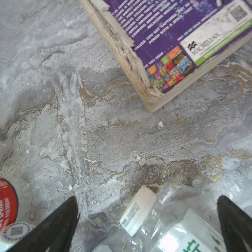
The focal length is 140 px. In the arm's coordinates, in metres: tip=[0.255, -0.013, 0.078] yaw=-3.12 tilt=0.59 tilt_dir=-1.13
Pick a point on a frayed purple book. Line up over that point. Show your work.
Frayed purple book: at (173, 32)
Going straight down, the gripper lands at: (160, 175)
Gap right in the image ≈ 0.018 m
Gap up in the image ≈ 0.135 m
Image right, in the arm's axes = (cos(yaw), sin(yaw)) = (cos(-3.12), sin(-3.12)) = (-1.000, -0.022)
Image up, in the arm's axes = (-sin(yaw), cos(yaw)) = (0.022, -1.000)
Move = gap right × image right + gap up × image up = 0.018 × (-1.000, -0.022) + 0.135 × (0.022, -1.000) = (-0.015, -0.135) m
Target = tip + move = (0.255, -0.013) + (-0.015, -0.135) = (0.240, -0.148) m
Length of the move = √((-0.015)² + (-0.135)²) = 0.136 m
Already lined up (within 0.02 m)? 0.136 ≥ 0.02, so no
